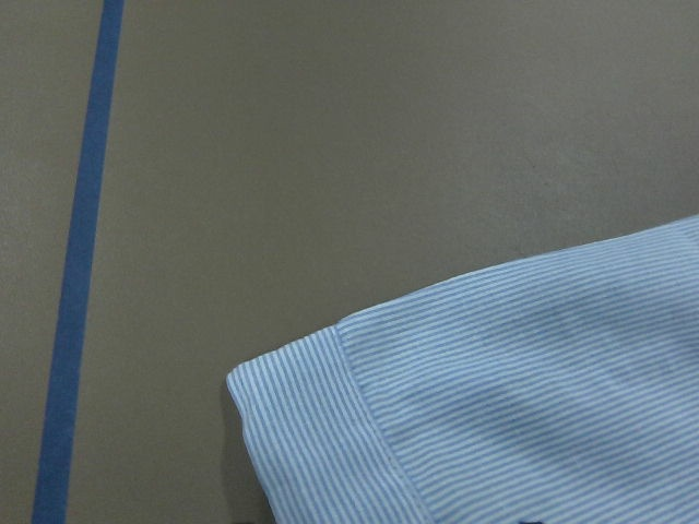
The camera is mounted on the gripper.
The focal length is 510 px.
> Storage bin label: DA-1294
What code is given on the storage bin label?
DA-1294
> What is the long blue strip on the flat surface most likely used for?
Marking a line or boundary
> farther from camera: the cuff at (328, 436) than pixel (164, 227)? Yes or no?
no
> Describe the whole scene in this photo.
A piece of light blue and white striped fabric, with a seam near one end, lies on a plain grey-brown surface. It fills the lower right of the view. A dark blue strip runs down the left side of the surface.
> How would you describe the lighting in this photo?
Dim and fairly even
